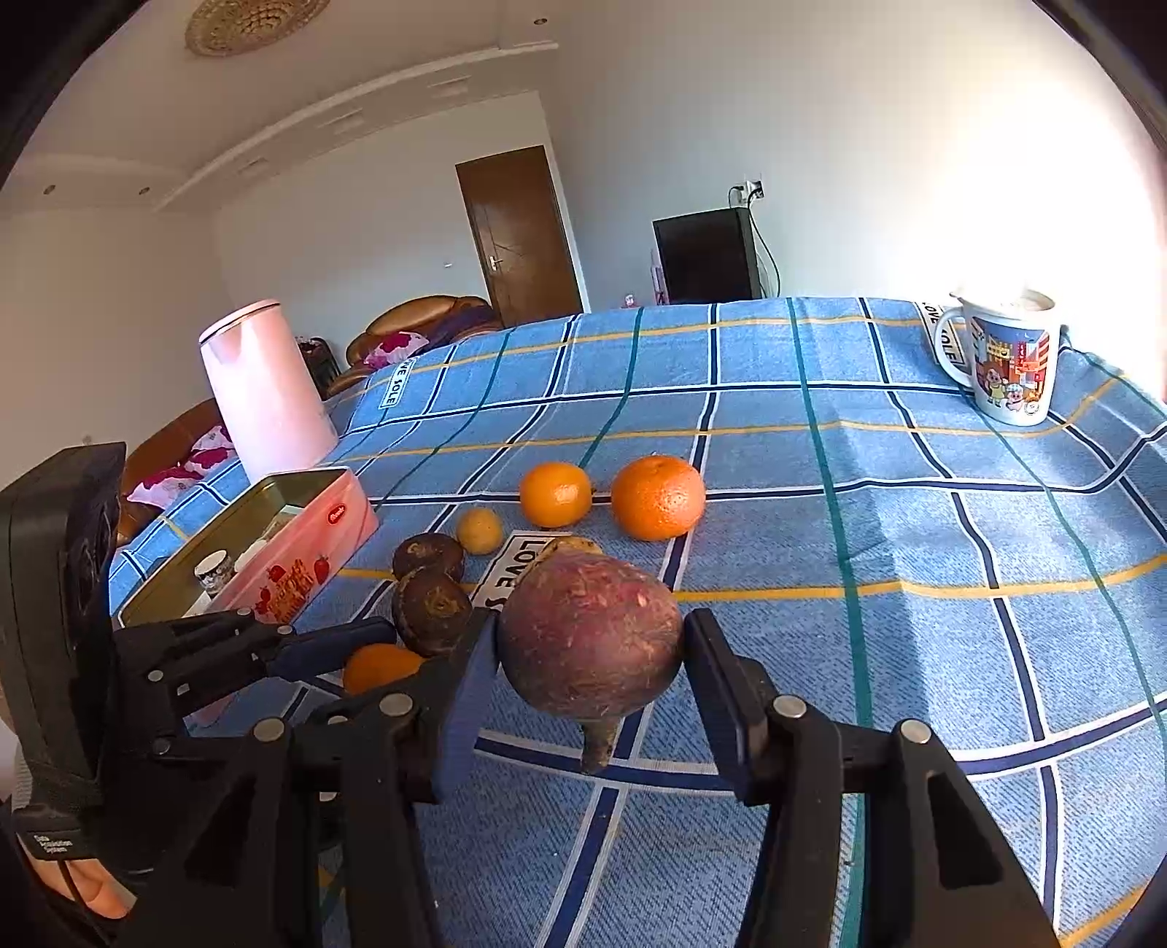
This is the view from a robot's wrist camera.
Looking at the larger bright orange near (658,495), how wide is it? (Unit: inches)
1.8
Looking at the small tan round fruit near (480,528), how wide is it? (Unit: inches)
1.0
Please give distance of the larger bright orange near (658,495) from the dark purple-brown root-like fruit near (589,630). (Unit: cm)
11.5
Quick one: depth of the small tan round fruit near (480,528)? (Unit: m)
0.233
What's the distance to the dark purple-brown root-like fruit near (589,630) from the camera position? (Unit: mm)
99
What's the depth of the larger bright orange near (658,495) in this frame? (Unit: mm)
205
